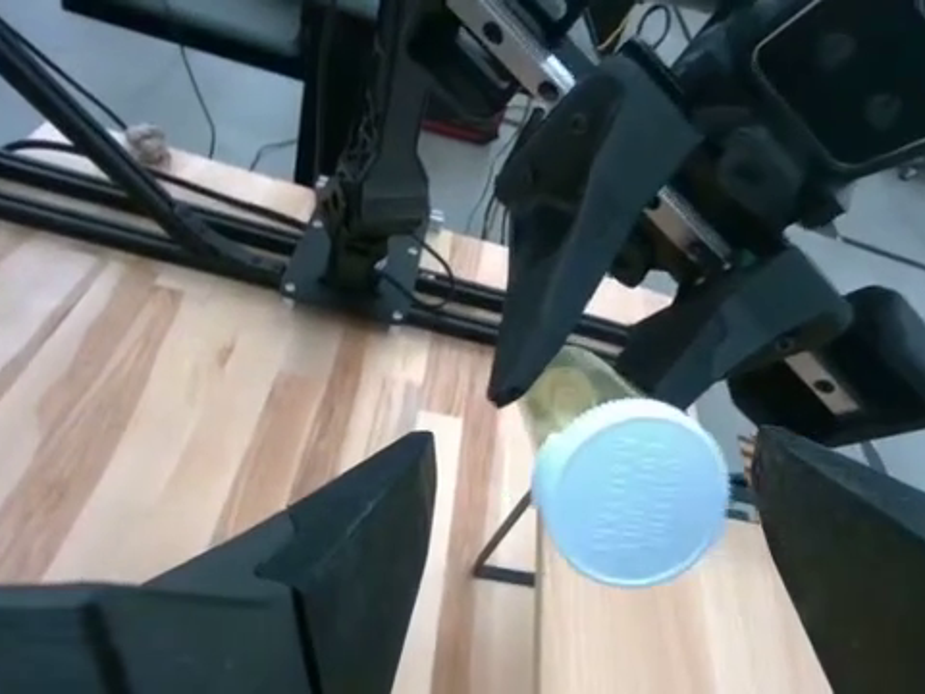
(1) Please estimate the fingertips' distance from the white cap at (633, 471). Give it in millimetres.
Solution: 19
